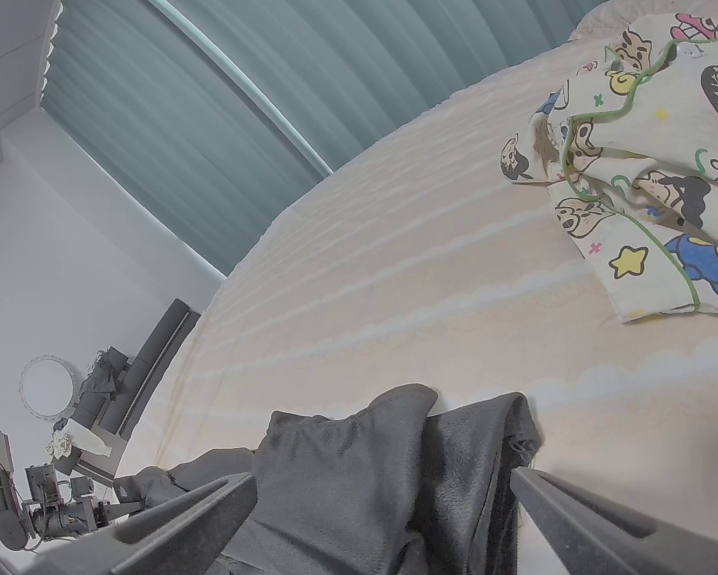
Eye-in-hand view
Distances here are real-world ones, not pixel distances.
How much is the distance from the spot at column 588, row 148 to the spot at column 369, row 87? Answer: About 1422 millimetres, straight-line.
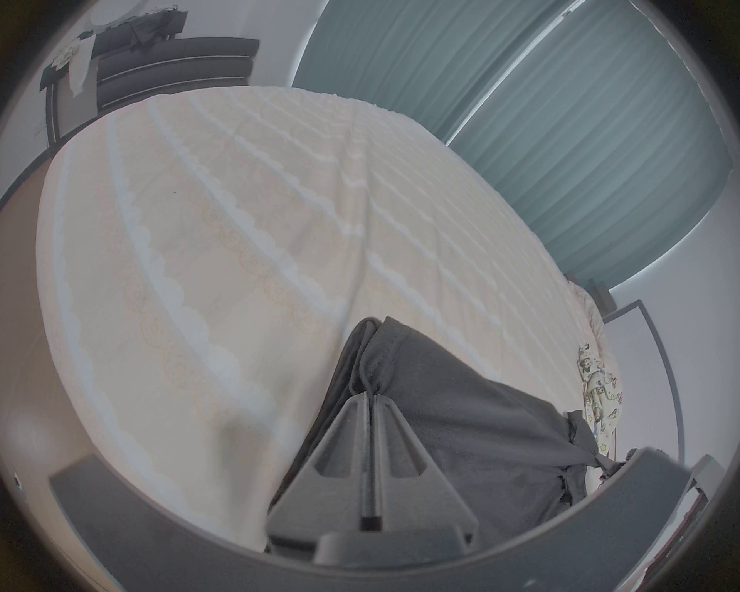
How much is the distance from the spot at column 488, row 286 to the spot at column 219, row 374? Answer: About 341 millimetres, straight-line.
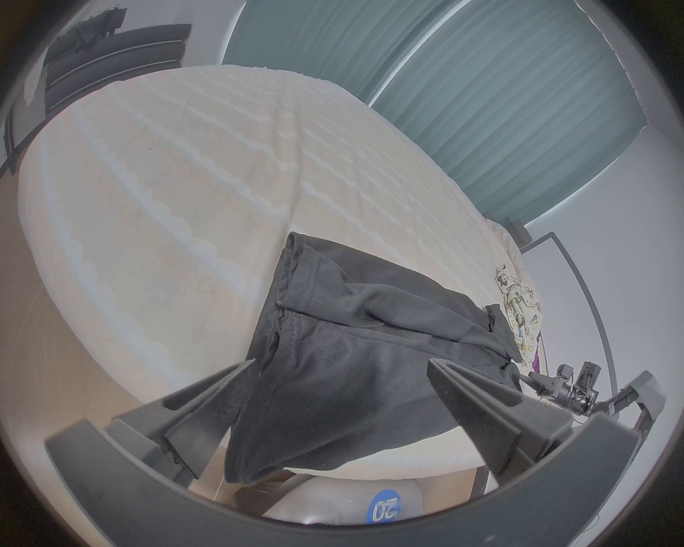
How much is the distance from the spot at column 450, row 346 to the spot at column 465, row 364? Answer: About 51 millimetres, straight-line.
